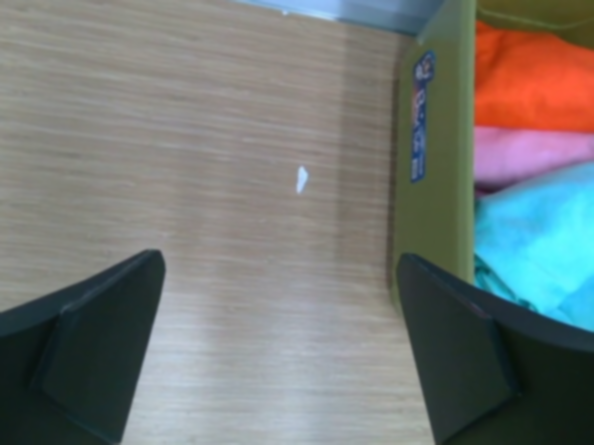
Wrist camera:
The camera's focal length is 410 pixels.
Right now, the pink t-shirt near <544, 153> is 0.32 metres from the gripper tips.
